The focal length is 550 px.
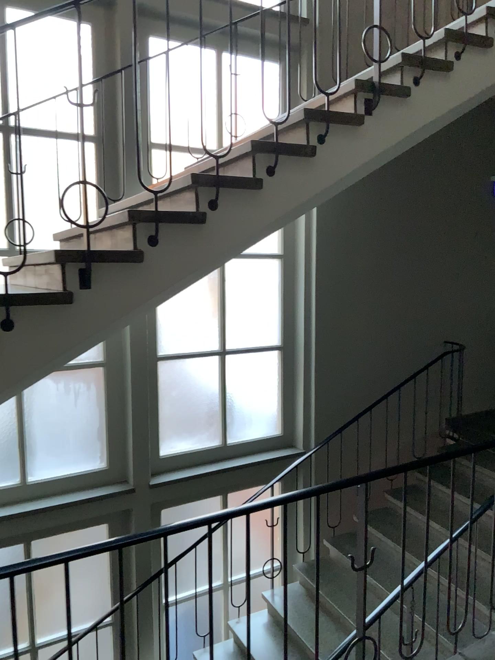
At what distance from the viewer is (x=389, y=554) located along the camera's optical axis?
13.7ft

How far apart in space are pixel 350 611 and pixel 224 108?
13.5 ft

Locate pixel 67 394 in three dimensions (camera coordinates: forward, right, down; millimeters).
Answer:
(4172, -1363, 545)

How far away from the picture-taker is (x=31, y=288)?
2109 millimetres

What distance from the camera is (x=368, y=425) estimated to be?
498cm

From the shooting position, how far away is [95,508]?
13.8 feet

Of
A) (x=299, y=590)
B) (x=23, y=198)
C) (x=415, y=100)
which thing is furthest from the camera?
(x=299, y=590)

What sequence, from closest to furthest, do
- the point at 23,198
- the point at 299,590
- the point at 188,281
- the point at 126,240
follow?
1. the point at 126,240
2. the point at 188,281
3. the point at 23,198
4. the point at 299,590

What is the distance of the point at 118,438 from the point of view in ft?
14.2

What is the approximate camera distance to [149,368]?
427 centimetres

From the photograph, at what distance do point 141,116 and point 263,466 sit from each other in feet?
10.1

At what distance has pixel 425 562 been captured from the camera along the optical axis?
7.55 feet

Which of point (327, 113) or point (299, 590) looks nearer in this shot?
point (327, 113)

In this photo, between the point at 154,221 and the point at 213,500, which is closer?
the point at 154,221

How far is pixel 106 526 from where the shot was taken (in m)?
4.22

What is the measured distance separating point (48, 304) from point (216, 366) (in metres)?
2.77

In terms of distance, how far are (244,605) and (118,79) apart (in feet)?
11.8

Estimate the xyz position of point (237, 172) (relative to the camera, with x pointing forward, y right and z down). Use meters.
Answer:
(2.49, -0.04, -0.68)

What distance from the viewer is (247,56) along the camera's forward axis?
4.64 meters

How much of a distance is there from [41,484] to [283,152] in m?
3.02

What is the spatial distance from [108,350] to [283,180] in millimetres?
2238

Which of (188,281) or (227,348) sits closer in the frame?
(188,281)

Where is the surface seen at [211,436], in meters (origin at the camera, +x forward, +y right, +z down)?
(4.88, -0.31, 1.00)
